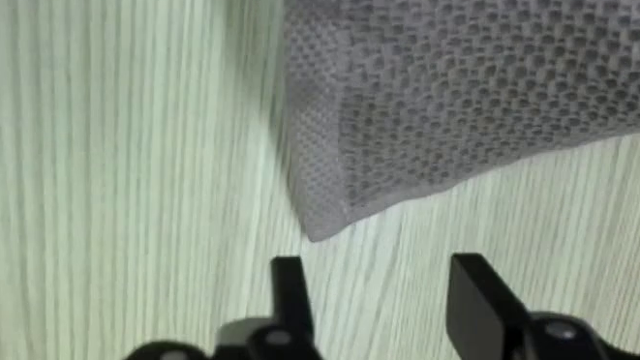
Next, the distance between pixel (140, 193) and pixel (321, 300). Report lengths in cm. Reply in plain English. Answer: Approximately 8.3 centimeters.
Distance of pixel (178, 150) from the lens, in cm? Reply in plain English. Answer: The camera is 24.3 centimeters from pixel (178, 150).
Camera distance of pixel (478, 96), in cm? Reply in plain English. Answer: I'd say 22.4 centimeters.
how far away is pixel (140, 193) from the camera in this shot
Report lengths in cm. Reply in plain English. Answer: About 24.4 centimeters.
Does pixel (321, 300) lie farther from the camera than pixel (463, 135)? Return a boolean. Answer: true
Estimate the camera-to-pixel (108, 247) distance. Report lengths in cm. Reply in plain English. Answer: 24.6 centimeters from the camera.
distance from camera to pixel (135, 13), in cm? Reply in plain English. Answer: Looks like 22.6 centimeters.
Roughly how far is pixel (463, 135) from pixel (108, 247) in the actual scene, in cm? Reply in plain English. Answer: Close to 12.8 centimeters.
